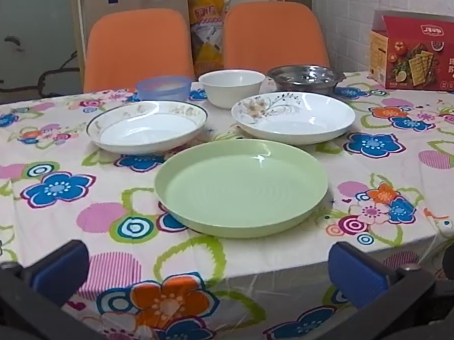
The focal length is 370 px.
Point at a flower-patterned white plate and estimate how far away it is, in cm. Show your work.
Position in the image: (295, 118)
Endpoints: (232, 116), (354, 121)
Span in pixels = sqrt((354 - 232)^2 + (121 - 116)^2) = 122 px
Physical span: about 17.6 cm
Depth = focal length * physical span / span in pixels = 370 * 17.6 / 122 = 53.4 cm
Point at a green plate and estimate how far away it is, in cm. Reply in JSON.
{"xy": [242, 186], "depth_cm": 40.2}
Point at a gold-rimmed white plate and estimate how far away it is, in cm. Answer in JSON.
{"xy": [147, 127], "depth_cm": 56.0}
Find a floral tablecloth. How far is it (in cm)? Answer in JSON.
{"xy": [52, 186], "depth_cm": 41.8}
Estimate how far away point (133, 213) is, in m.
0.365
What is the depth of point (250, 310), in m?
0.298
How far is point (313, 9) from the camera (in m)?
1.617
